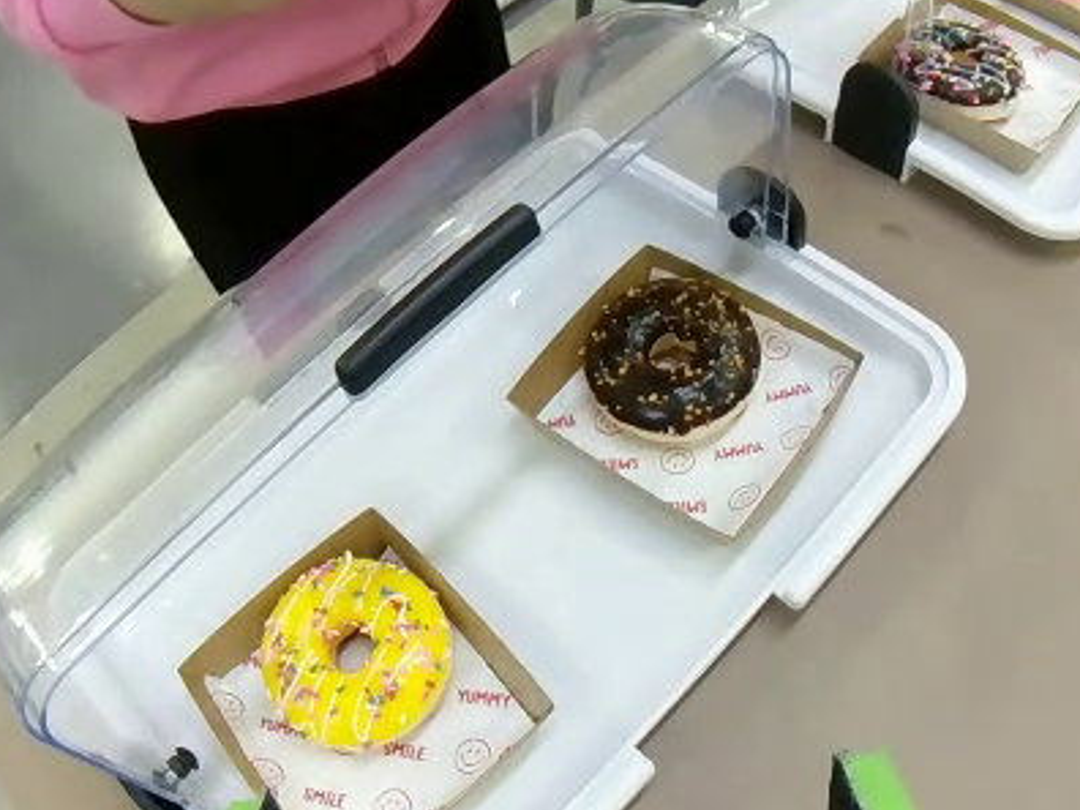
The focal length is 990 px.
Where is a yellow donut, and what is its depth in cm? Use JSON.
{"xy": [347, 598], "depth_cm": 46.7}
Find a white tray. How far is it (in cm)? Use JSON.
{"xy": [615, 598], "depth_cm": 48.5}
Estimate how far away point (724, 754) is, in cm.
44.9
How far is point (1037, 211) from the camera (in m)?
0.529
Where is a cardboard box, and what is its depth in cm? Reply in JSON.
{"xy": [778, 456], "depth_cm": 50.6}
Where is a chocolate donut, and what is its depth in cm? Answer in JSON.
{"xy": [675, 353], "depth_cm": 52.4}
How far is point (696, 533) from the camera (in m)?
0.494
